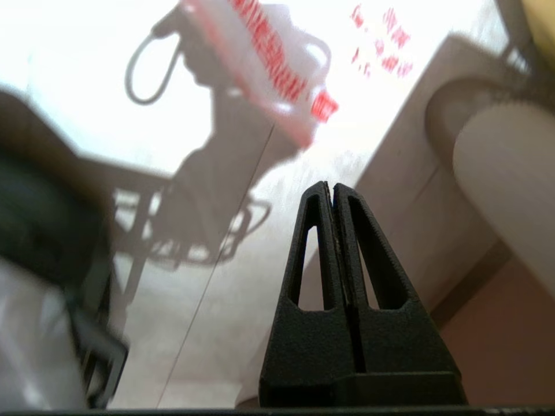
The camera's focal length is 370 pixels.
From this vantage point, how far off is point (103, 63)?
The camera is 45.5 centimeters from point (103, 63).
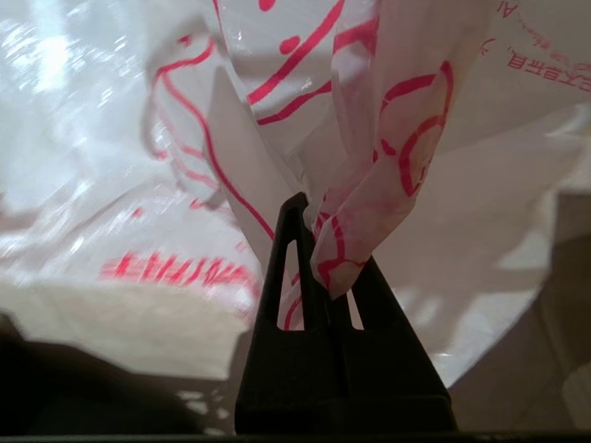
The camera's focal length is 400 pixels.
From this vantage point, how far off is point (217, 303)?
The camera is 45.3 centimeters from point (217, 303).
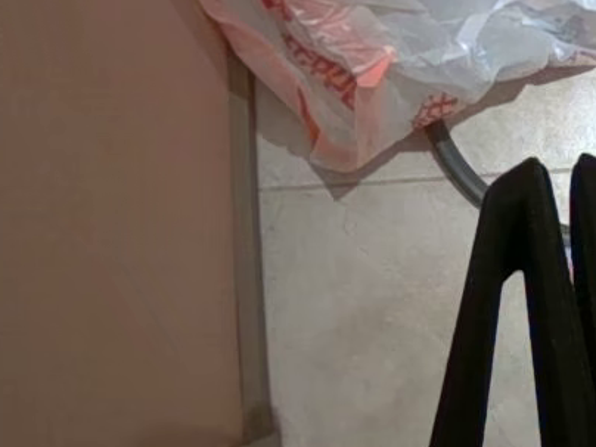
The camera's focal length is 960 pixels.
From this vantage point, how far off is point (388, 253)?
The camera is 68.1 centimeters from point (388, 253).
